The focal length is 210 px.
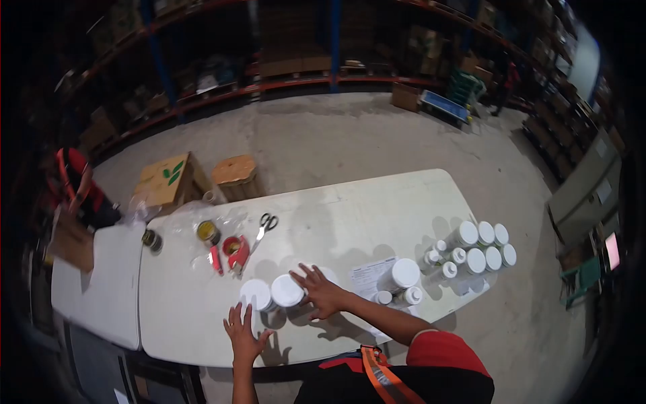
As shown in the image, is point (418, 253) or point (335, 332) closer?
point (335, 332)

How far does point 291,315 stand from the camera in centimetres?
67.6

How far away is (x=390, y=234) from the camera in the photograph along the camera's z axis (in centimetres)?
86.5

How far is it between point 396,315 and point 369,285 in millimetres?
336

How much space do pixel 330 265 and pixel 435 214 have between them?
563 mm

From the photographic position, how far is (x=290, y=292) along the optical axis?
1.828ft

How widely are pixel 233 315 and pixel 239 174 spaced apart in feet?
3.359

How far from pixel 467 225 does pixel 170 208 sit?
142.6cm

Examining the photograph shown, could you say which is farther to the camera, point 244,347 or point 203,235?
point 203,235

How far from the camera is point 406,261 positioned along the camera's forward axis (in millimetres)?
608

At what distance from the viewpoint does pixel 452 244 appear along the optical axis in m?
0.696

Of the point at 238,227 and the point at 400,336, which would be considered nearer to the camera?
the point at 400,336

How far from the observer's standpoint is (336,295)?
1.588 ft

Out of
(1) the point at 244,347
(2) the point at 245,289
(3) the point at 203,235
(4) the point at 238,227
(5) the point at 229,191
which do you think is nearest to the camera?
(1) the point at 244,347

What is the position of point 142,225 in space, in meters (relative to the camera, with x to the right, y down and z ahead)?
(-0.990, 0.133, 0.840)

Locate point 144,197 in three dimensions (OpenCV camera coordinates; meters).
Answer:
(-1.058, -0.024, 0.923)

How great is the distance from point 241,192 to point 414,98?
2664 mm

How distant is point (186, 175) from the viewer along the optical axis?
115.3cm

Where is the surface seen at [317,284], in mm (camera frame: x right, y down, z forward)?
(-3, 219, 519)

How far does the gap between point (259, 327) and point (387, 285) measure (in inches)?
19.34

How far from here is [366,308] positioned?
17.54 inches

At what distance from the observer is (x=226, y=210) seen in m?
0.865

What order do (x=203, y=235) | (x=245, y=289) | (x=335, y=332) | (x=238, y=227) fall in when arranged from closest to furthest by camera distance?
(x=245, y=289) < (x=335, y=332) < (x=203, y=235) < (x=238, y=227)
